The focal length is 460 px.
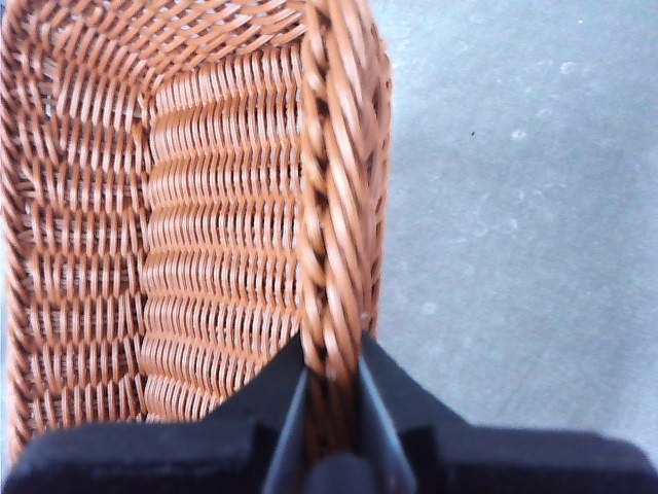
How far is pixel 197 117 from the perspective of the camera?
0.743 feet

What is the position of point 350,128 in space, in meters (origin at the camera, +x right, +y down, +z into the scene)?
(0.003, -0.026, 0.103)

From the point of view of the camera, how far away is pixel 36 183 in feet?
0.68

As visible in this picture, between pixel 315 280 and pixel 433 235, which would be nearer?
pixel 315 280

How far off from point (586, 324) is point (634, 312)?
3.6 cm

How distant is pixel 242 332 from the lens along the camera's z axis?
193mm

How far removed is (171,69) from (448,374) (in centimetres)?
29.3

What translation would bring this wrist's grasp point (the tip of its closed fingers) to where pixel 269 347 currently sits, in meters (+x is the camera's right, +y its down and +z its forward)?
(-0.026, 0.014, 0.049)

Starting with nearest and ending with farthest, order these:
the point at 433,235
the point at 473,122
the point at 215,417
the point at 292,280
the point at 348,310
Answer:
1. the point at 215,417
2. the point at 348,310
3. the point at 292,280
4. the point at 433,235
5. the point at 473,122

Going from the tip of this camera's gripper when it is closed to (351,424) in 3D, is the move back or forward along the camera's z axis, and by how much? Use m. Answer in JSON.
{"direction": "back", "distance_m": 0.031}

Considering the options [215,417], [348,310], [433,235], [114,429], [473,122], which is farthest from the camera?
[473,122]

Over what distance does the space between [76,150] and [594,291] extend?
0.37 metres

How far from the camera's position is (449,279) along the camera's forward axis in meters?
0.40

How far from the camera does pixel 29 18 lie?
195mm

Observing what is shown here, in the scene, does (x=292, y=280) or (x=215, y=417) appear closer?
(x=215, y=417)

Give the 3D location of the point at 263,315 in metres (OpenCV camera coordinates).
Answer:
(-0.030, 0.028, 0.187)

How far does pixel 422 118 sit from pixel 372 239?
1.222ft

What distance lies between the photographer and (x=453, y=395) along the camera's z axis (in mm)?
366

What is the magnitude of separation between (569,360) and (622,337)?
43 millimetres

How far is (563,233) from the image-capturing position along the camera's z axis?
38.9 centimetres

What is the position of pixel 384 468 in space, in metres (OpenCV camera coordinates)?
(0.009, 0.043, 0.090)

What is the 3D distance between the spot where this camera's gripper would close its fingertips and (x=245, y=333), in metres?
0.07

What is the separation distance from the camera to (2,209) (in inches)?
7.76

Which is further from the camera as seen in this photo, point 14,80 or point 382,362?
point 14,80

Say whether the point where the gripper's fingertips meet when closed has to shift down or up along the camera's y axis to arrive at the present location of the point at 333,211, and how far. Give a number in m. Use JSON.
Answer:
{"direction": "up", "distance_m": 0.033}

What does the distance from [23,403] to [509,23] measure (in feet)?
1.70

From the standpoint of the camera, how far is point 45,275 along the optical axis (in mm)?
213
